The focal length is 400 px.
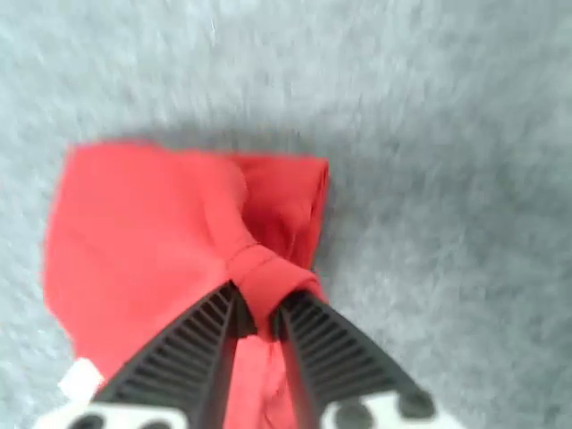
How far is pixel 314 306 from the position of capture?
0.375 ft

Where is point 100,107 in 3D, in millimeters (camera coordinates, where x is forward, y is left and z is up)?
(260, 118, 69)

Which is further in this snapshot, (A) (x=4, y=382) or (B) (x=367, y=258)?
(A) (x=4, y=382)

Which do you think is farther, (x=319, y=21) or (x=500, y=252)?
(x=319, y=21)

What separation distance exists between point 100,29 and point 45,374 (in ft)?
0.739

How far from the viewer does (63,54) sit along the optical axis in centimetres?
27.1

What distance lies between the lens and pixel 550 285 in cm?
18.8

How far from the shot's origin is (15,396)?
264 mm

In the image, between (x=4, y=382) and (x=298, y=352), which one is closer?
(x=298, y=352)

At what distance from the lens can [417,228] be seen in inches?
8.08

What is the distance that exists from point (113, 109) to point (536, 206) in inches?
9.69

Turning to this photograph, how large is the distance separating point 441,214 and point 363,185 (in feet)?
0.136

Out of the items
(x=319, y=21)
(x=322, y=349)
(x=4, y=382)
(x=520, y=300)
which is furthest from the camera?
(x=4, y=382)

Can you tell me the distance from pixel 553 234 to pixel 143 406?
0.627ft

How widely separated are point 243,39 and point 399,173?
12.0 centimetres

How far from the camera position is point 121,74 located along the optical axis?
258mm

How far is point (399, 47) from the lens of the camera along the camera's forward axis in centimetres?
21.4

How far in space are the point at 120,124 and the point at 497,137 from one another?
0.216m

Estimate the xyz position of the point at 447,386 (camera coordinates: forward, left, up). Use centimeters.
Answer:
(19.6, -7.9, -8.3)

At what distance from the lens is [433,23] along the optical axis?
0.210m

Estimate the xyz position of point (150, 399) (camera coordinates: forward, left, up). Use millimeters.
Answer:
(80, 27, -37)

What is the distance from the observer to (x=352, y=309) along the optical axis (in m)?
0.211

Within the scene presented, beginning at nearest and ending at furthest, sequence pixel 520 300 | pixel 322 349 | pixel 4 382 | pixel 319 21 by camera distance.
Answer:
pixel 322 349 < pixel 520 300 < pixel 319 21 < pixel 4 382
